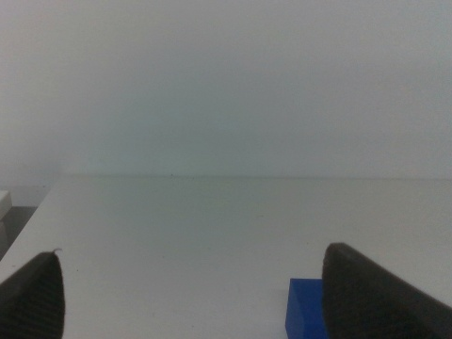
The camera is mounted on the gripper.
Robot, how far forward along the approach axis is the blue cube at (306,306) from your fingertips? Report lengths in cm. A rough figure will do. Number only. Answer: 17
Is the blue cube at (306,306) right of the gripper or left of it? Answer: right
